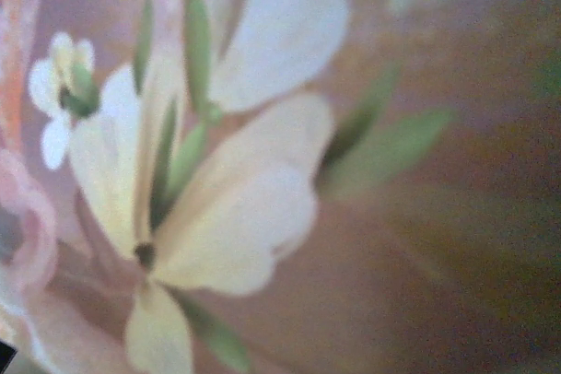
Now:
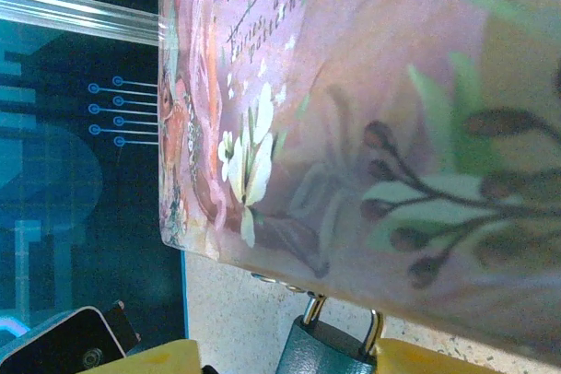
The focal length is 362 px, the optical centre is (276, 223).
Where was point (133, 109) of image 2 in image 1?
out of view
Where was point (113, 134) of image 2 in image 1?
out of view
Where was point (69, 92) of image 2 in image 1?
out of view
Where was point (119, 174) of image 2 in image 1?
out of view
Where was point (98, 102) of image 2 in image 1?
out of view
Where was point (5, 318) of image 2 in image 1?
out of view
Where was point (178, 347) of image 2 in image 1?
moved
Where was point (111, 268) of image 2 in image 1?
out of view
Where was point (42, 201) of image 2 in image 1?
out of view
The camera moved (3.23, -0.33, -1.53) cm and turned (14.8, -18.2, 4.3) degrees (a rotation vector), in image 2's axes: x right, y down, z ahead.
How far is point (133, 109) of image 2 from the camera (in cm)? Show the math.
Match in image 1: out of view, so can't triangulate
Depth ≈ 65.1 cm
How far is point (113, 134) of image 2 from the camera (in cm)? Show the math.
Match in image 1: out of view, so can't triangulate
Depth ≈ 63.2 cm
